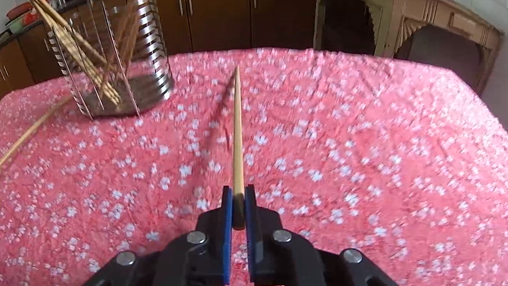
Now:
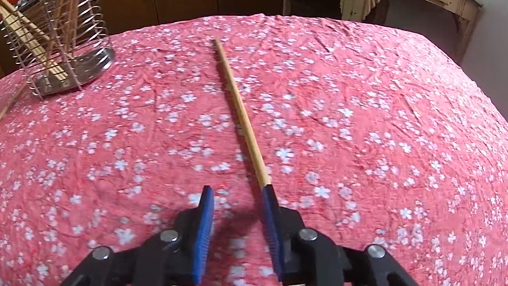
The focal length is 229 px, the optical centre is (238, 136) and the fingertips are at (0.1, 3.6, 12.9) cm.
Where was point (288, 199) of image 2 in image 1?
[357, 237]
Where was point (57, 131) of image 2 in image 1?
[118, 159]
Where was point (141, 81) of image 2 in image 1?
[207, 115]
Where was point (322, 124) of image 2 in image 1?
[379, 171]
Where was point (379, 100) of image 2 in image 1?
[420, 146]
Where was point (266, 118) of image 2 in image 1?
[333, 165]
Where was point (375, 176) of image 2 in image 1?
[418, 217]
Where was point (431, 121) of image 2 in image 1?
[460, 165]
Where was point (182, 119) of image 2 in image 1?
[259, 162]
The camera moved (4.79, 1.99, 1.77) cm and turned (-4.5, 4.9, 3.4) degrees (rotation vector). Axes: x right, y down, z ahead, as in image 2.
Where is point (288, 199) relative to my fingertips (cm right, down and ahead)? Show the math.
Match in image 1: (357, 237)
Lens distortion: too large to triangulate
Estimated depth ≈ 13.5 cm
Right of the camera ≈ 3.1 cm
Down from the camera ≈ 3.8 cm
From the fingertips = (right, down, depth) - fingertips = (3.1, 3.8, 13.5) - (0.1, 3.6, 12.9) = (3.0, 0.2, 0.6) cm
Between the fingers? maybe
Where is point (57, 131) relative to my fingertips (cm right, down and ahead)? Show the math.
Match in image 1: (118, 159)
Lens distortion: too large to triangulate
Estimated depth ≈ 17.9 cm
Right of the camera ≈ -18.5 cm
Down from the camera ≈ -0.5 cm
From the fingertips = (right, down, depth) - fingertips = (-18.5, -0.5, 17.9) - (0.1, 3.6, 12.9) = (-18.6, -4.1, 5.0) cm
Between the fingers? no
